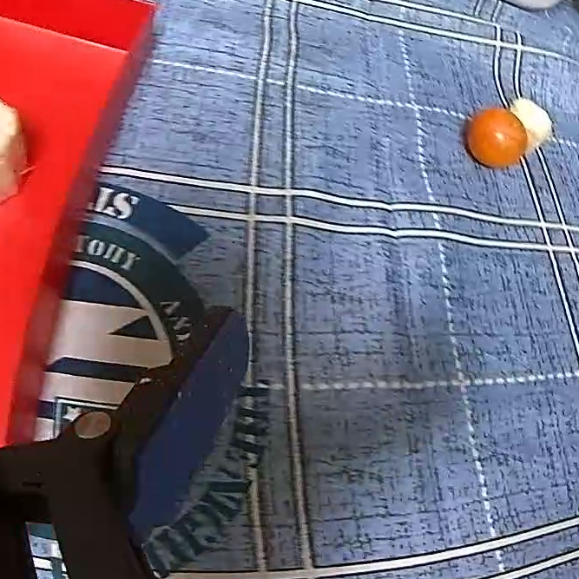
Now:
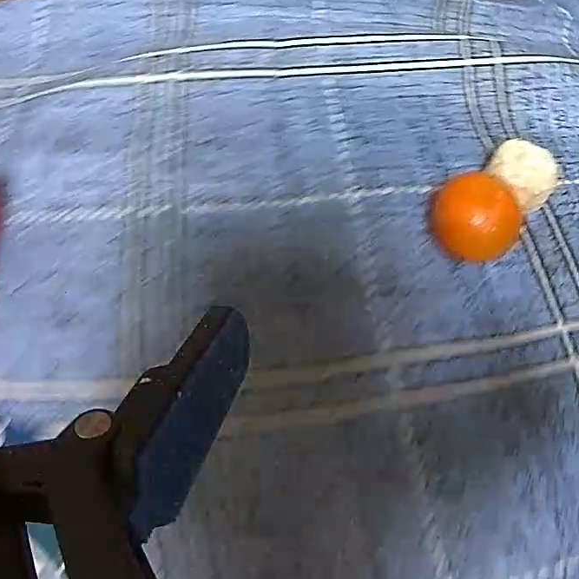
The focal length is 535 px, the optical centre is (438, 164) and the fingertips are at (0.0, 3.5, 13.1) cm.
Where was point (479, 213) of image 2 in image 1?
[500, 131]
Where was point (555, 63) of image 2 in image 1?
[558, 59]
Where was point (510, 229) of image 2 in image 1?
[516, 153]
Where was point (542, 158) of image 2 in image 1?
[542, 115]
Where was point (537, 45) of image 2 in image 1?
[546, 46]
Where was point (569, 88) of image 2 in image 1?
[565, 79]
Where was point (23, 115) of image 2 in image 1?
out of view
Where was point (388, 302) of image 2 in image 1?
[433, 176]
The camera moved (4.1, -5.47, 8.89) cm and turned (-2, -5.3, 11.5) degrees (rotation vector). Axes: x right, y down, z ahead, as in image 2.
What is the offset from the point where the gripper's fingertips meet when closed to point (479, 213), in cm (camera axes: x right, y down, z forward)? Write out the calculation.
Match in image 1: (500, 131)
Lens distortion: small
Corrected for the turn = (500, 131) rotated by (2, 5.3, -11.5) degrees = (541, 95)
Disparity in y = 95 - 213 = -118 px
Pixels from centre = 95 - 164 = -69 px
Depth = (focal length * move down - pixels from centre * move ahead) / disparity = (535 * (-5.47) - (-69) * 8.89) / (-118) = (-2926.45 - (-613.41)) / (-118) = -2313.04 / (-118) = 19.6 cm
Right of the camera = (x - centre x) * depth / focal length = (479 - 438) * 19.6 / 535 = 1.5 cm
Down from the camera = (y - centre y) * depth / focal length = (213 - 164) * 19.6 / 535 = 1.8 cm
From the fingertips = (right, down, depth) - fingertips = (1.5, 1.8, 19.6) - (0.0, 3.5, 13.1) = (1.5, -1.7, 6.5) cm
Between the fingers? no
